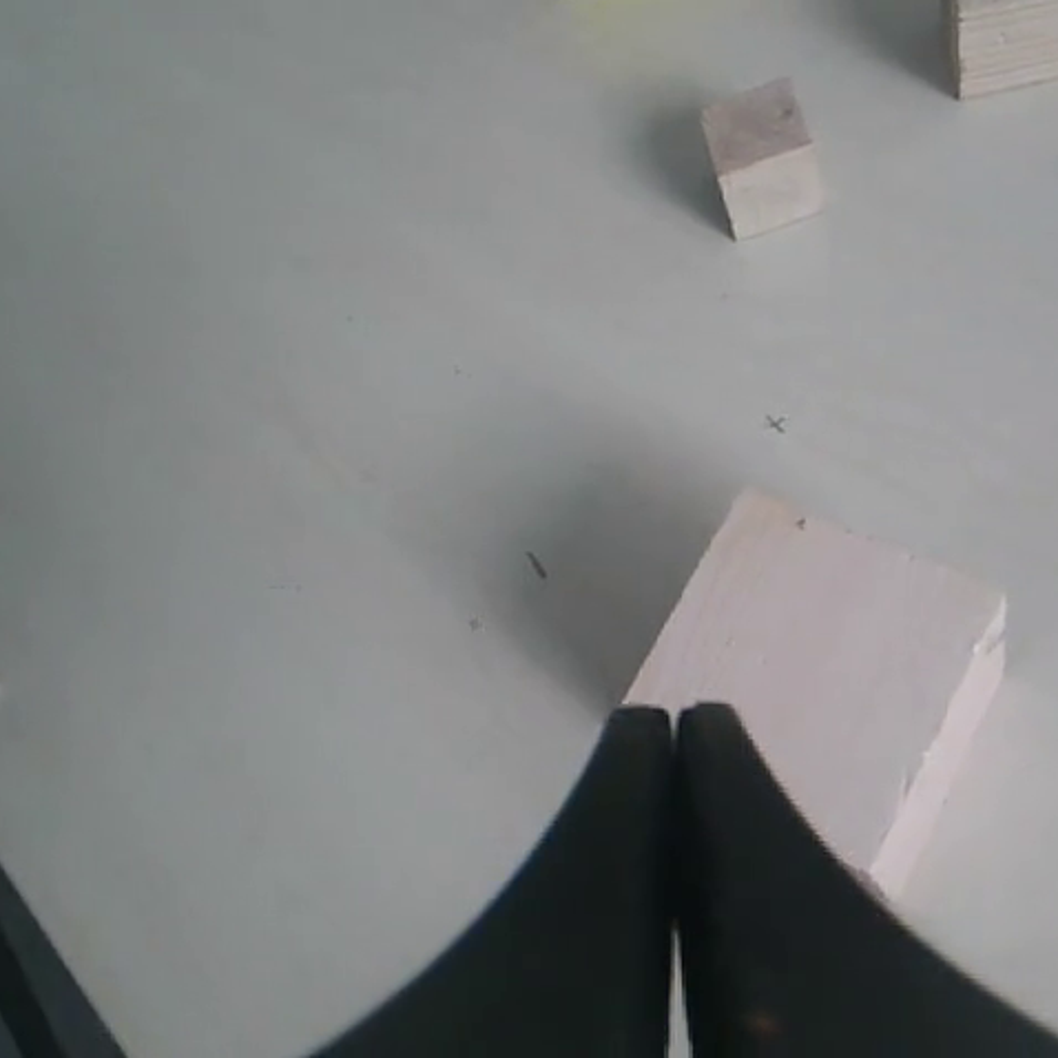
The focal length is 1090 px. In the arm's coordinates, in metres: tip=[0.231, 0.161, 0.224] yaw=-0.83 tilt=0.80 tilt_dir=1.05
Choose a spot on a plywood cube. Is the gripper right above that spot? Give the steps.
Plywood cube: pixel (1010, 40)
Spot straight below the gripper: (881, 895)
Offset right in the image ≈ 0.070 m
Offset up in the image ≈ 0.320 m
Image right, in the arm's axes = (cos(yaw), sin(yaw)) = (cos(-0.83), sin(-0.83)) = (0.675, -0.738)
Image up, in the arm's axes = (-sin(yaw), cos(yaw)) = (0.738, 0.675)
Move = offset right × image right + offset up × image up = 0.070 × (0.675, -0.738) + 0.320 × (0.738, 0.675) = (0.283, 0.164) m
Target = tip + move = (0.231, 0.161) + (0.283, 0.164) = (0.514, 0.325) m
Distance to move = √(0.283² + 0.164²) = 0.327 m
Lined up (within 0.02 m)? 0.327 ≥ 0.02, so no
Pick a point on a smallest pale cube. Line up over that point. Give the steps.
Smallest pale cube: pixel (755, 129)
Spot straight below the gripper: (881, 895)
Offset right in the image ≈ -0.030 m
Offset up in the image ≈ 0.283 m
Image right, in the arm's axes = (cos(yaw), sin(yaw)) = (cos(-0.83), sin(-0.83)) = (0.675, -0.738)
Image up, in the arm's axes = (-sin(yaw), cos(yaw)) = (0.738, 0.675)
Move = offset right × image right + offset up × image up = -0.030 × (0.675, -0.738) + 0.283 × (0.738, 0.675) = (0.189, 0.213) m
Target = tip + move = (0.231, 0.161) + (0.189, 0.213) = (0.420, 0.374) m
Distance to move = √(0.189² + 0.213²) = 0.285 m
Lined up already (within 0.02 m)? 0.285 ≥ 0.02, so no
